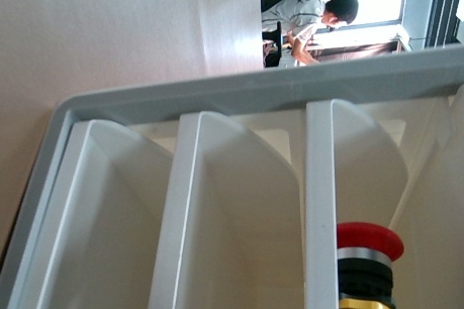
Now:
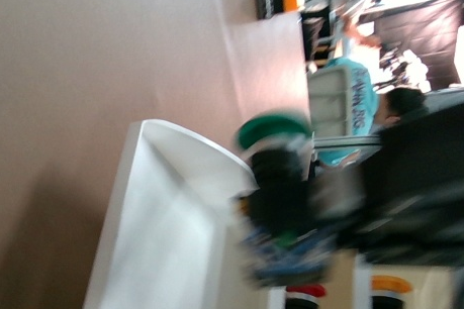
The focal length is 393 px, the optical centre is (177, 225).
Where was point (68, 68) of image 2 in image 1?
out of view
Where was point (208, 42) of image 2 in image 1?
out of view
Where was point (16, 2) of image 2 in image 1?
out of view
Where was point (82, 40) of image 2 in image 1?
out of view
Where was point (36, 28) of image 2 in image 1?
out of view
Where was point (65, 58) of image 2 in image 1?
out of view
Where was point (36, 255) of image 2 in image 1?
out of view
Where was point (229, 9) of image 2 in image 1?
out of view
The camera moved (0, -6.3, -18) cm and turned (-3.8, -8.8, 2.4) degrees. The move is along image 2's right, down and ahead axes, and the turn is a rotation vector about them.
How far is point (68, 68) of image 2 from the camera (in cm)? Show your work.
In image 1: out of view, so can't triangulate
Estimated depth: about 32.6 cm
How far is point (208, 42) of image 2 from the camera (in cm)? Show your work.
In image 1: out of view, so can't triangulate
Estimated depth: about 59.9 cm
